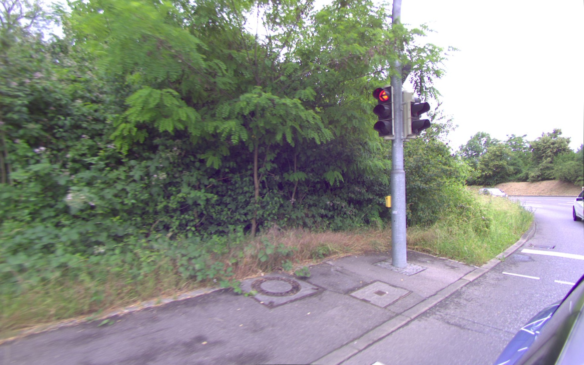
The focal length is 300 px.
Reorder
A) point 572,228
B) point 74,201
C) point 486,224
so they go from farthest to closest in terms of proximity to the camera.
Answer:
point 572,228 → point 486,224 → point 74,201

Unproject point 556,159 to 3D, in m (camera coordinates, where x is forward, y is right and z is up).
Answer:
(43.18, 38.39, 2.64)

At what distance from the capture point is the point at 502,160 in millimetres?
48817

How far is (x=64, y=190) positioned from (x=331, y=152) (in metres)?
5.43

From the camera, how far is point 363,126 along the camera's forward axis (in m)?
6.12

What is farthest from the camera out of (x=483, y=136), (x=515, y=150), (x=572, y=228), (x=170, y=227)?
(x=483, y=136)

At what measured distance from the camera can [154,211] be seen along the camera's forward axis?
523cm

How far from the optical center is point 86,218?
457cm

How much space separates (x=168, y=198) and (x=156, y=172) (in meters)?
0.59

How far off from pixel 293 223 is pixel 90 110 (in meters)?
4.27

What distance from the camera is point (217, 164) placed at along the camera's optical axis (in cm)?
536

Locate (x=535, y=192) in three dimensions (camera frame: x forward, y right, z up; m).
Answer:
(41.39, 33.92, -1.75)

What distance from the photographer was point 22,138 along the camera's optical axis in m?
4.58

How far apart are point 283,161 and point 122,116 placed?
354 cm

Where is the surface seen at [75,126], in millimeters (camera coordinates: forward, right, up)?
(4991, -3519, 829)

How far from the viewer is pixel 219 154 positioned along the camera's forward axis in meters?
5.48

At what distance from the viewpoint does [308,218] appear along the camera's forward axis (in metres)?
6.68

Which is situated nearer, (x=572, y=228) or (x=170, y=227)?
(x=170, y=227)

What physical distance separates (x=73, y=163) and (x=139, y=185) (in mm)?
1121

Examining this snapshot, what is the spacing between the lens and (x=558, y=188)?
3885cm

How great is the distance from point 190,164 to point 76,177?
1732mm

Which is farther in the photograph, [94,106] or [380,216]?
[380,216]

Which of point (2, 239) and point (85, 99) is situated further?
point (85, 99)
